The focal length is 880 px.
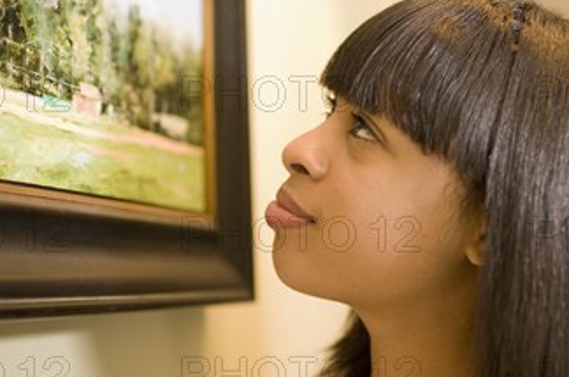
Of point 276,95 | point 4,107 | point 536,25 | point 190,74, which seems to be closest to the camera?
point 4,107

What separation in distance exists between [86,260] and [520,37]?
22.2 inches

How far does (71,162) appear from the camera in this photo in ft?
3.25

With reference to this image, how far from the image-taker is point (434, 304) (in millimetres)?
1105

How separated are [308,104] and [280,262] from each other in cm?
74

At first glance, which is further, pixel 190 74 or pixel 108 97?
pixel 190 74

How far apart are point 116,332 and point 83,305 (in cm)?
19

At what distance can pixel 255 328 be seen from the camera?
1.51m

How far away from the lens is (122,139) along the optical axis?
1094mm

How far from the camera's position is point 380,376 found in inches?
47.4

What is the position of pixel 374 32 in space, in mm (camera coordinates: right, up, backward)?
(111, 192, -1067)

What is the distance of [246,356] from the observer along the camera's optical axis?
147cm

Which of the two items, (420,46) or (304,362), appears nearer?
(420,46)

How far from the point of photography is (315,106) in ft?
6.00

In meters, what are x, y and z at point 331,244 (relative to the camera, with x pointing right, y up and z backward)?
(0.06, -0.07, -1.06)

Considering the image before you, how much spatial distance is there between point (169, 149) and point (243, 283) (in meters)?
0.24

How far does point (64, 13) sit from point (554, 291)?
626 millimetres

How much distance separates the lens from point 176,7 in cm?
125

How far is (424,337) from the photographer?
3.71 ft

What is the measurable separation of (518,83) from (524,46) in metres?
0.05

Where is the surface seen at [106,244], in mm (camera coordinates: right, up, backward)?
(-203, -63, -1031)

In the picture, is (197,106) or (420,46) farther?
(197,106)

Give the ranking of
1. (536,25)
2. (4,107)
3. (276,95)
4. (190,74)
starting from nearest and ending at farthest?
1. (4,107)
2. (536,25)
3. (190,74)
4. (276,95)
